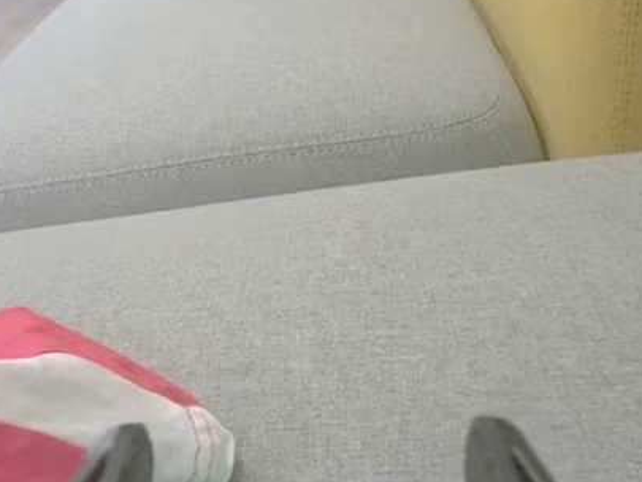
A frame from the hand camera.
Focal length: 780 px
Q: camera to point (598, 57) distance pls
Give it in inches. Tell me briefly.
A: Roughly 21.8in from the viewpoint.
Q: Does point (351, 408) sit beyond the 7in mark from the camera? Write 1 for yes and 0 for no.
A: 1
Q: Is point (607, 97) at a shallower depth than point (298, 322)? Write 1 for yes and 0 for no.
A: 0
